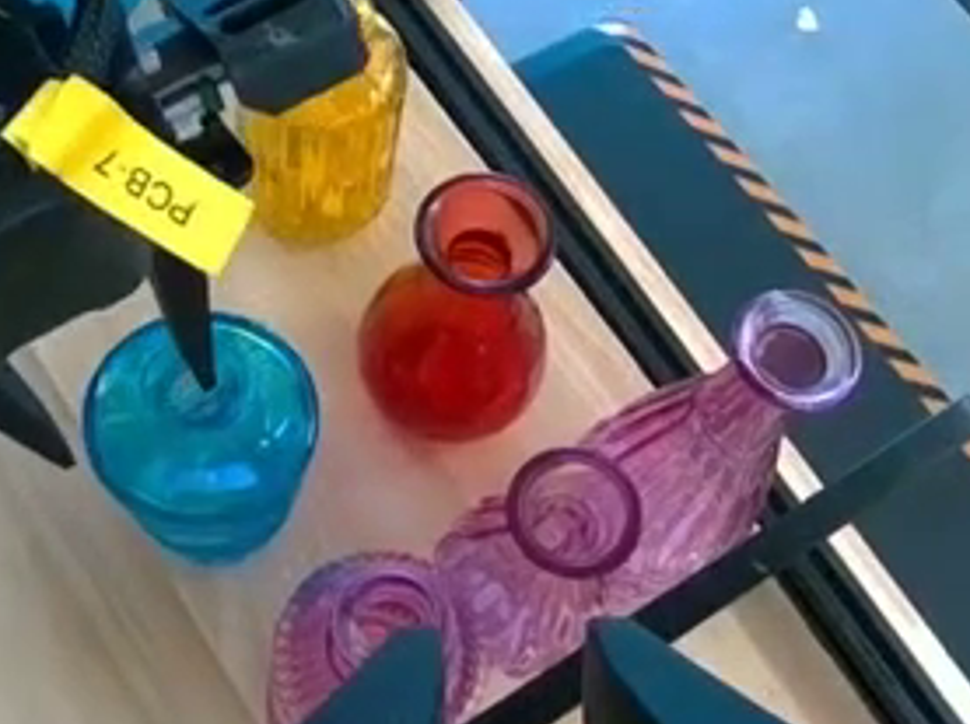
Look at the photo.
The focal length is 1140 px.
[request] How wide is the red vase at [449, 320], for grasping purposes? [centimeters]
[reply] It measures about 5.9 centimeters.
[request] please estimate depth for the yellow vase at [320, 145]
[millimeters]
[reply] Estimated at 394 millimeters.
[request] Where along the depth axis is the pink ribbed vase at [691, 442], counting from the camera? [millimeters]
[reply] Maybe 328 millimeters.
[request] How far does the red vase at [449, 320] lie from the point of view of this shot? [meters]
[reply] The depth is 0.374 meters.
